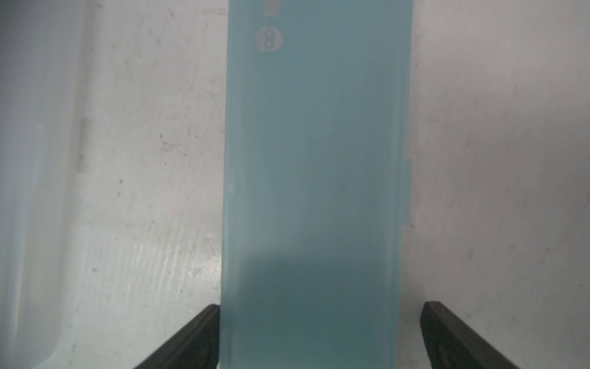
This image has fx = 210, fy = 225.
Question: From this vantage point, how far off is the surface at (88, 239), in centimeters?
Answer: Close to 10.5 centimeters.

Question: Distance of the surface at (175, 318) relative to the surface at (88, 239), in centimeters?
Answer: 5.9 centimeters

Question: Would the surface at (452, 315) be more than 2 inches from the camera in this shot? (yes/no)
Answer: Yes.

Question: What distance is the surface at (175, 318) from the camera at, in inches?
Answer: 4.1 inches or so.

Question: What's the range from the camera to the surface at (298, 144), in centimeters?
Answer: That's 9.5 centimeters.

